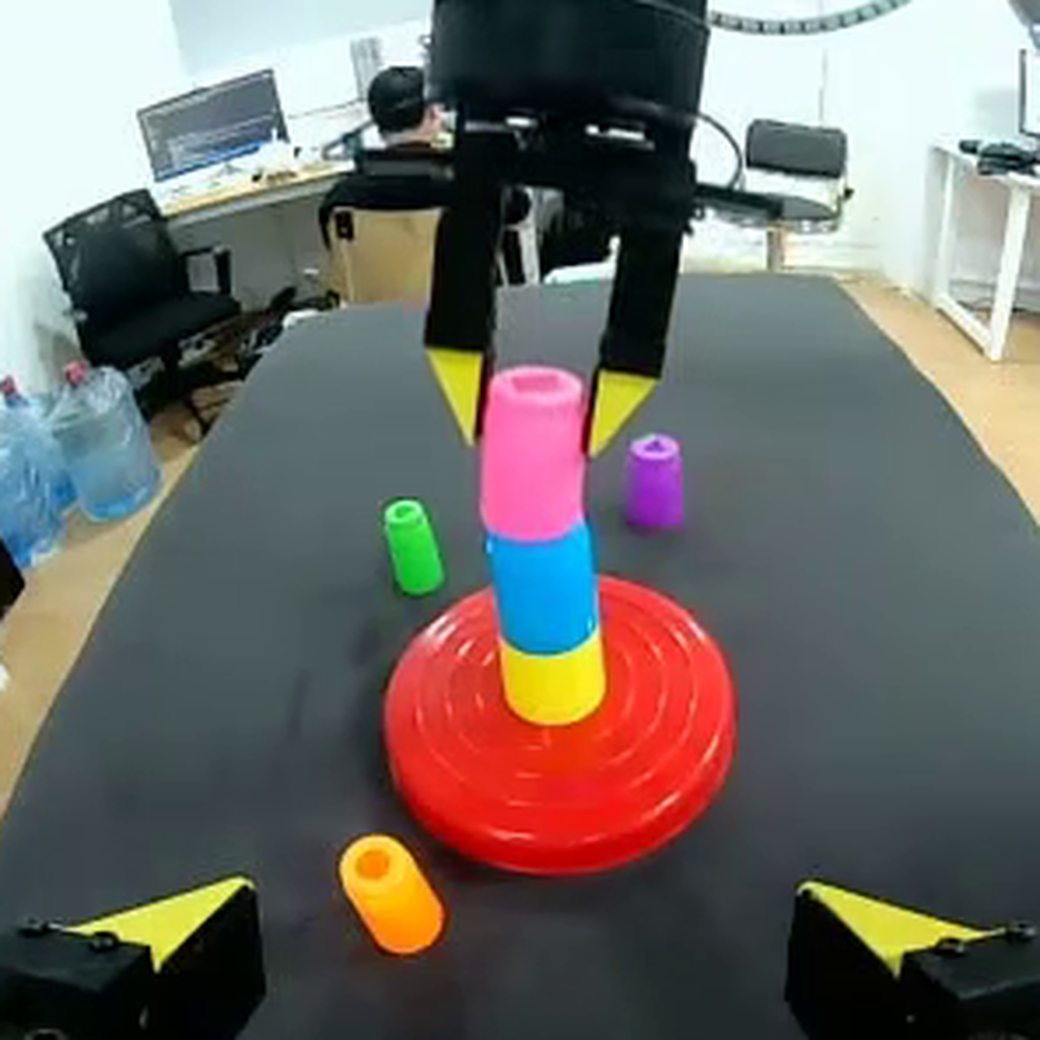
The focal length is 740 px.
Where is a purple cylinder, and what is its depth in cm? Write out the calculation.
Position in the image: (653, 460)
Edges: (653, 435), (653, 527)
Apparent size = 527 - 435 = 92 px
Actual size ≈ 5.8 cm
Depth = focal length · actual size / apparent size = 740 · 5.8 / 92 = 46.7 cm
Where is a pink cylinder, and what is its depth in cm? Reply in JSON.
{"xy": [537, 407], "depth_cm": 23.7}
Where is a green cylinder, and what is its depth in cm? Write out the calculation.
Position in the image: (411, 548)
Edges: (403, 503), (423, 592)
Apparent size = √((423 - 403)² + (592 - 503)²) = 91 px
Actual size ≈ 5.6 cm
Depth = focal length · actual size / apparent size = 740 · 5.6 / 91 = 45.5 cm
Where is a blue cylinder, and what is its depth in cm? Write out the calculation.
Position in the image: (544, 576)
Edges: (496, 597), (593, 586)
Apparent size = √((593 - 496)² + (597 - 586)²) = 98 px
Actual size ≈ 3.9 cm
Depth = focal length · actual size / apparent size = 740 · 3.9 / 98 = 29.4 cm
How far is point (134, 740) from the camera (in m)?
0.385
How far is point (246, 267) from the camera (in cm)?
284.1
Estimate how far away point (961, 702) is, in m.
0.345
